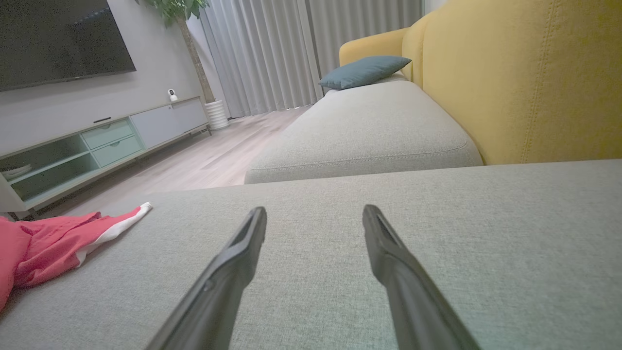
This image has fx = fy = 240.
Operator: What depth does the camera see the teal cushion at (364, 70) at? [centimeters]
Robot: around 146.4cm
Operator: does the camera sit more than 300cm from the low TV cabinet at (97, 141)
Robot: no
Operator: what is distance of the point at (531, 327) to the camera
[centimeters]
Robot: around 12.3cm
Operator: Please give distance of the teal cushion at (364, 70) from the point at (531, 327). [centimeters]
Robot: around 159.2cm
Operator: Guess how far the point at (197, 29) is from the lens. [centimeters]
Robot: around 338.7cm
